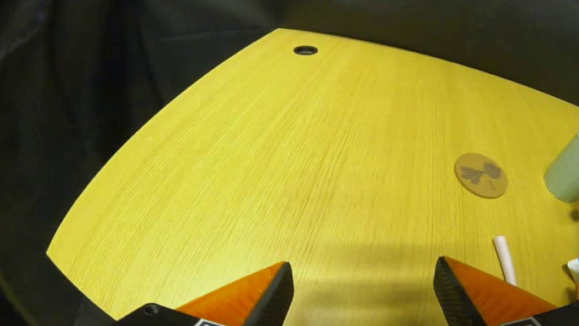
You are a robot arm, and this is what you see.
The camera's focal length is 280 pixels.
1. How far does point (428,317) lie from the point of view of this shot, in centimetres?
The camera is 19.2 cm from point (428,317).
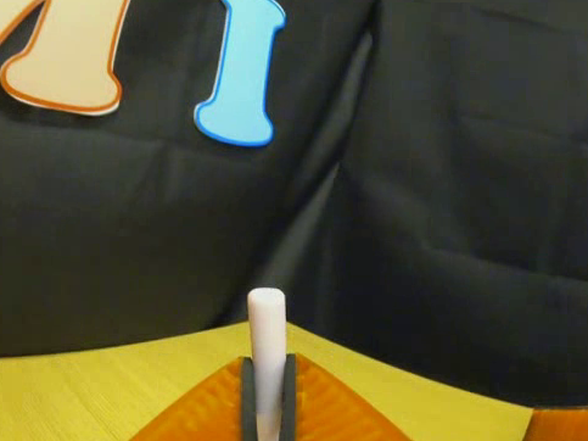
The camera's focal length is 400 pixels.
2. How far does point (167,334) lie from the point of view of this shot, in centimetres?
The camera is 54.8 cm from point (167,334).
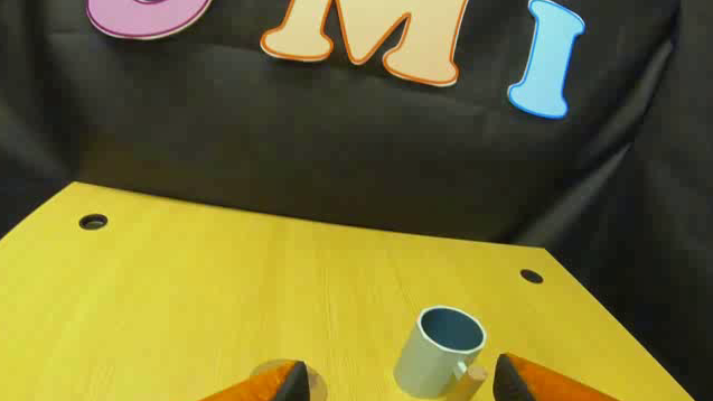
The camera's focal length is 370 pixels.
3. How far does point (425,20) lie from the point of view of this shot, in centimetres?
The camera is 53.5 cm from point (425,20).
